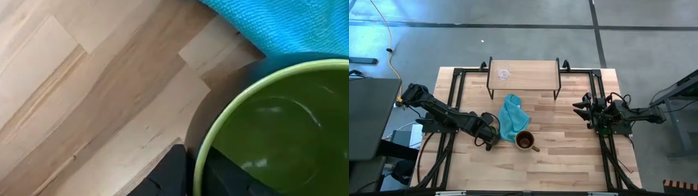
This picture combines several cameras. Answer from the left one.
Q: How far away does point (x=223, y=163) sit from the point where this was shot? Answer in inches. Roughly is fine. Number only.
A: 3
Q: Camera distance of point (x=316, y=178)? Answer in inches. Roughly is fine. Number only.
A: 6
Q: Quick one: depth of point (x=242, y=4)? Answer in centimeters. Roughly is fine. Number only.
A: 16
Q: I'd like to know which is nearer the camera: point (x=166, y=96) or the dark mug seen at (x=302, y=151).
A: dark mug seen at (x=302, y=151)
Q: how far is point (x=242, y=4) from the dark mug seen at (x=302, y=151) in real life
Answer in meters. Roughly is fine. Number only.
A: 0.09
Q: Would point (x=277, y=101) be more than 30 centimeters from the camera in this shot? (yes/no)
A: No
